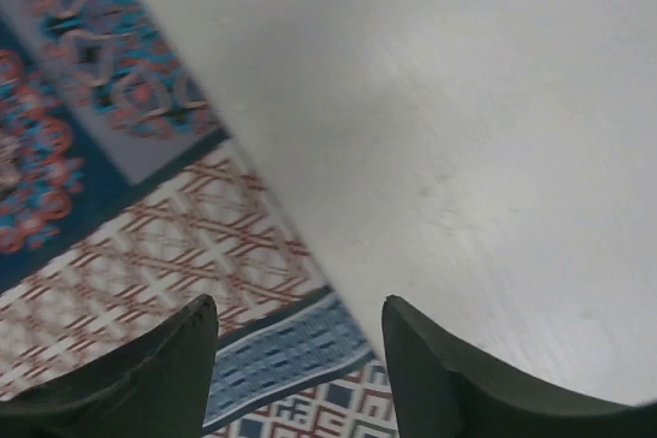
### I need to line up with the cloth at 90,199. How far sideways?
4.1 inches to the left

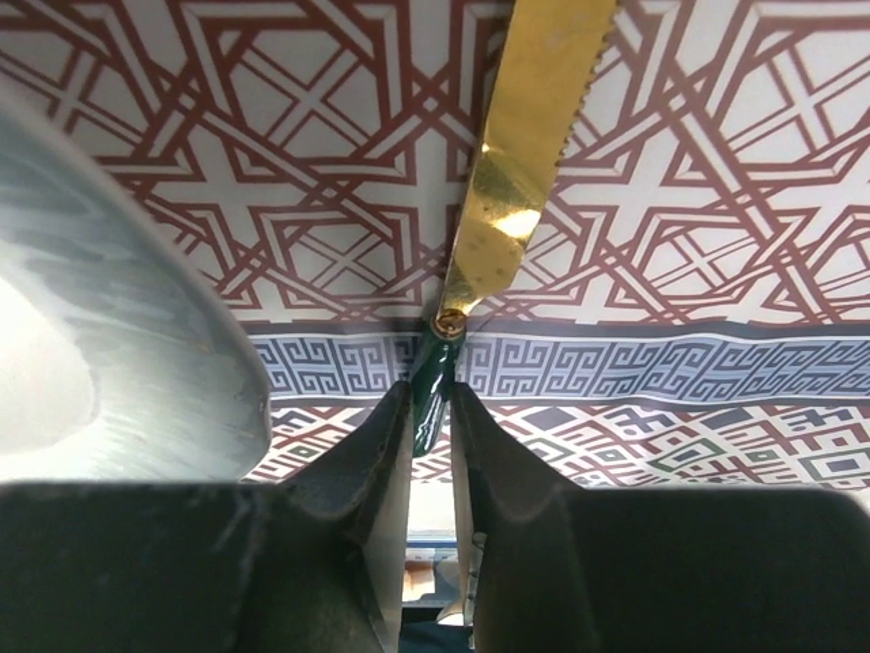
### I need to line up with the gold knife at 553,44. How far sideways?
0.7 inches to the right

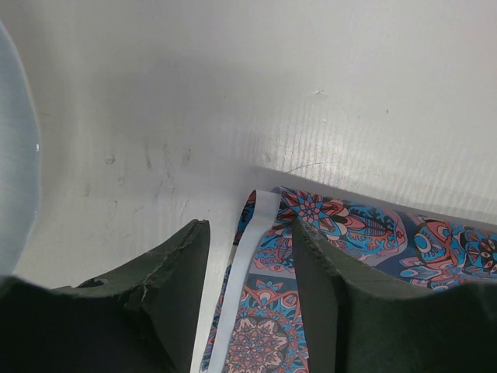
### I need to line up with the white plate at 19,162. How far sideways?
4.1 inches to the left

